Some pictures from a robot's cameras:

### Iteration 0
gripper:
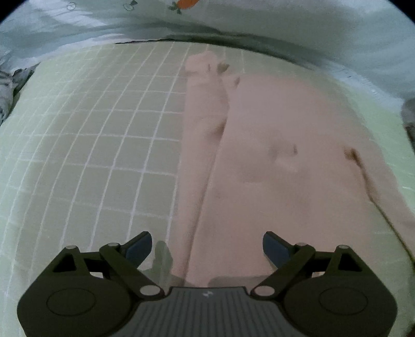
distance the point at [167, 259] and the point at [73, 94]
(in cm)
32.1 centimetres
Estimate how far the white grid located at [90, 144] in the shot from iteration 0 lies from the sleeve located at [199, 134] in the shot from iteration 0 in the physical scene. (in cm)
14.1 centimetres

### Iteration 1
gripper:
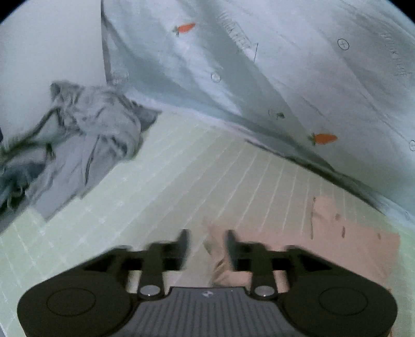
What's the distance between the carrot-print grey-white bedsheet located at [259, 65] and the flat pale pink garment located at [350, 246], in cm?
44.8 centimetres
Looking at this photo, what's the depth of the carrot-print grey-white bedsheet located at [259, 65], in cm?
36.6 centimetres
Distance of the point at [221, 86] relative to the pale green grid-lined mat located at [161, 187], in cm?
33.0 centimetres
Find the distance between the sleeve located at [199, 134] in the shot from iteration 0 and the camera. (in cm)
22.7 centimetres
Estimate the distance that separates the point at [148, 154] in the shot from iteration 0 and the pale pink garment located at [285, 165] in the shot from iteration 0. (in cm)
15.8 centimetres
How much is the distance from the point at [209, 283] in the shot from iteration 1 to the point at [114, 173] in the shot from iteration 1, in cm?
27.6 centimetres
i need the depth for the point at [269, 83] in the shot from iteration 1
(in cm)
38.4 centimetres
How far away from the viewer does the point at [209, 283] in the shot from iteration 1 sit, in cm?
24.3 centimetres
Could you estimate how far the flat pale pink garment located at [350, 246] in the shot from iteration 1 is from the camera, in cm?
31.0 centimetres
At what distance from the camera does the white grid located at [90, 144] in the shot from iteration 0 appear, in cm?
21.0 centimetres
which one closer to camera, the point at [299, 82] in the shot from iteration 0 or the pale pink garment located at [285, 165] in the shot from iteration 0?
The pale pink garment located at [285, 165] in the shot from iteration 0
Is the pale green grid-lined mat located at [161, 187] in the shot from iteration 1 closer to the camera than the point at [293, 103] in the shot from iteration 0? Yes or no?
No
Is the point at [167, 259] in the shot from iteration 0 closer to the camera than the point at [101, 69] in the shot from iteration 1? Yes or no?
Yes
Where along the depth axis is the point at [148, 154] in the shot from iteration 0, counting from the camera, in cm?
21.0 centimetres
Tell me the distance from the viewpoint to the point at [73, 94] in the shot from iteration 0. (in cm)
25.2 centimetres
